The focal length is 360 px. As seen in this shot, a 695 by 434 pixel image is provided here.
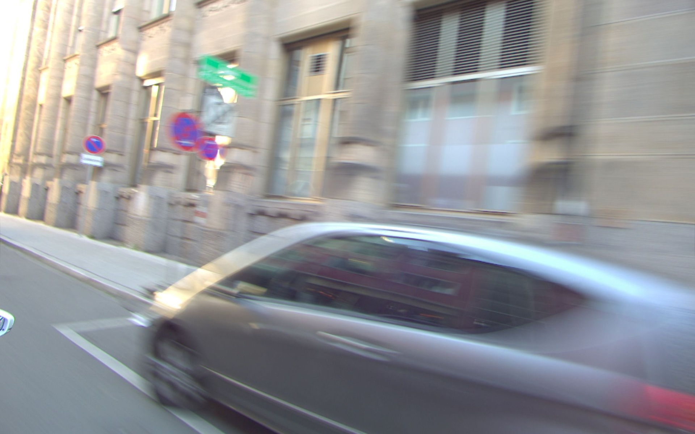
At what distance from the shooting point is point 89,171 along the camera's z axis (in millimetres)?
14172

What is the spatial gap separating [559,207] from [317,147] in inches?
205

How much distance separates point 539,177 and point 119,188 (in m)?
12.4

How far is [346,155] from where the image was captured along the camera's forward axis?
636 centimetres

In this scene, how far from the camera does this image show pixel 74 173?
13.8 metres

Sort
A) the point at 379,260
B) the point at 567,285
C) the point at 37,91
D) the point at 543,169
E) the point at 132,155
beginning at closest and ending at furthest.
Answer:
the point at 567,285 < the point at 379,260 < the point at 543,169 < the point at 132,155 < the point at 37,91

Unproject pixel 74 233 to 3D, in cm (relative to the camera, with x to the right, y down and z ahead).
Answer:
(-952, 23, 1238)

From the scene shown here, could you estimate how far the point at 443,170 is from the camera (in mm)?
6233

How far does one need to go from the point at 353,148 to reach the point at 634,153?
12.7 feet

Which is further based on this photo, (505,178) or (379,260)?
(505,178)

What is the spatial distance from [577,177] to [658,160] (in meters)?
0.75

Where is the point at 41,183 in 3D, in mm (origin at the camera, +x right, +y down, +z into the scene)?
(-13493, -1825, 15656)

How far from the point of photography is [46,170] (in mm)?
15741

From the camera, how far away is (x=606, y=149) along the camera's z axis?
413 cm

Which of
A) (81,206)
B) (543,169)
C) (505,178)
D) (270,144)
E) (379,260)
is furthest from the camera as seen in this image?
(81,206)

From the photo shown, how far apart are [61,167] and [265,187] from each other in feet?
34.4

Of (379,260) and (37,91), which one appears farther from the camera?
(37,91)

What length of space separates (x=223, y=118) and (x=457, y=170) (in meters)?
4.13

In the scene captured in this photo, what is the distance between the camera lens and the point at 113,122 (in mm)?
12015

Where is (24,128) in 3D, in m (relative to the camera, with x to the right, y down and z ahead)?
(-16.08, -4.68, 17.69)

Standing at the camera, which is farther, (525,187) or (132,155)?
(132,155)

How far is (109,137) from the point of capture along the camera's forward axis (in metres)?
12.0

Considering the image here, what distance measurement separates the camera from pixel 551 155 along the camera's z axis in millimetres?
4603
